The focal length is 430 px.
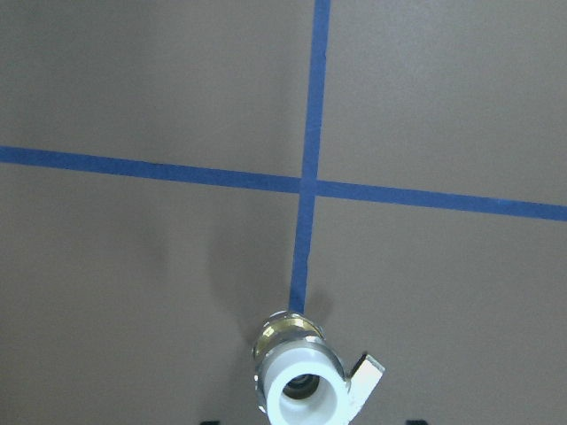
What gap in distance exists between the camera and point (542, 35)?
0.293 metres

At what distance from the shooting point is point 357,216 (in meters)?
0.280

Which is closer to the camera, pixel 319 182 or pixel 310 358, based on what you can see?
pixel 310 358

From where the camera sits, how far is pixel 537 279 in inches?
11.40

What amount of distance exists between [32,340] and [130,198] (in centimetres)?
10.5

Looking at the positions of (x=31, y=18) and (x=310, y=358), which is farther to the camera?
(x=31, y=18)

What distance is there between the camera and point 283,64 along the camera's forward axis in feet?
0.913

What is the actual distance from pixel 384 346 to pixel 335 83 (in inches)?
6.83

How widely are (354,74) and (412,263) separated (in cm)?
12.9

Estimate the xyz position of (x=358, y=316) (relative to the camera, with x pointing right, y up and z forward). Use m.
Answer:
(0.024, -0.068, 0.279)

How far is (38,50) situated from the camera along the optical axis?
26.6cm

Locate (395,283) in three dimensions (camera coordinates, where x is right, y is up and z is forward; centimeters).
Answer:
(4.9, -4.7, 28.2)

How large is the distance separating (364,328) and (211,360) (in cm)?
9.9

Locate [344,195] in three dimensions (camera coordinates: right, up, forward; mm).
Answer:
(15, 10, 280)

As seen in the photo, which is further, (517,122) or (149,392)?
(517,122)

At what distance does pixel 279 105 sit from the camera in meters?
0.277

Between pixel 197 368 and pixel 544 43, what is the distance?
0.314 m

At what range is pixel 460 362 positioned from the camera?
0.284 meters

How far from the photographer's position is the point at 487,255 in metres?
0.287

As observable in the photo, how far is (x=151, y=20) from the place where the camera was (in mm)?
272

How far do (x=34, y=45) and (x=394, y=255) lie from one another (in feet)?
0.858
